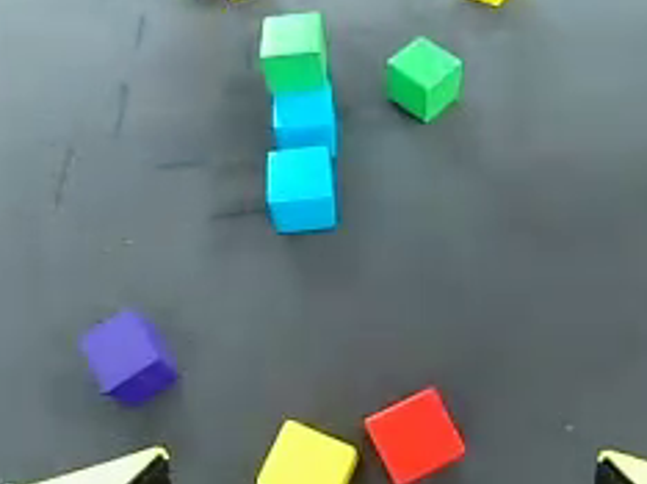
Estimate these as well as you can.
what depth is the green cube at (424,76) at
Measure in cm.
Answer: 30.1 cm.
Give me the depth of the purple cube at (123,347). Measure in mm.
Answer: I'd say 236 mm.
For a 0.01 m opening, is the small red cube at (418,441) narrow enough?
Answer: no
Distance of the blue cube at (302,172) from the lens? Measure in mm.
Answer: That's 275 mm.
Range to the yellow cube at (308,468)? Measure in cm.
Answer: 21.2 cm.
